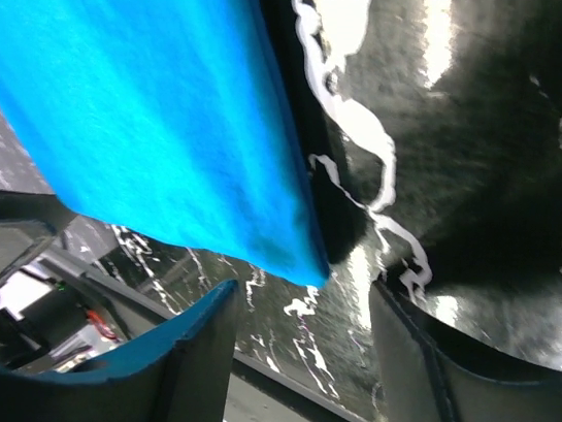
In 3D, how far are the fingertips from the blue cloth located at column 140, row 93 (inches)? 3.5
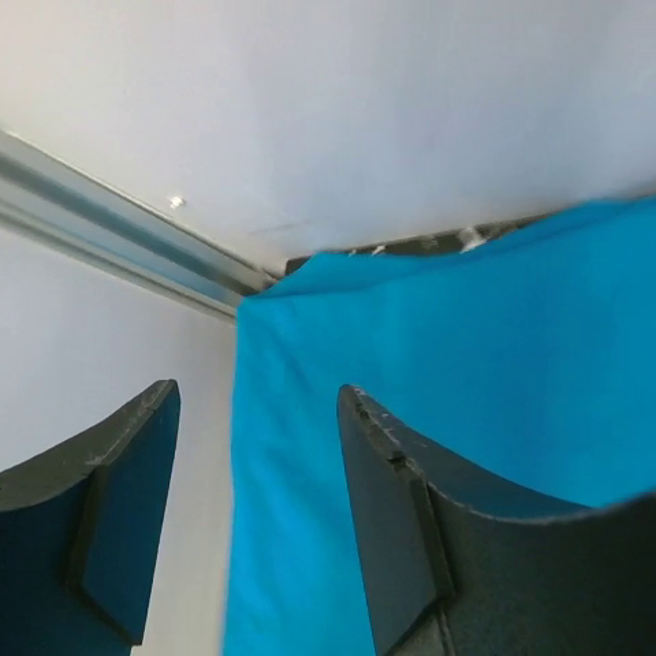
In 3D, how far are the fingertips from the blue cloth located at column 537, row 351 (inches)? 5.0
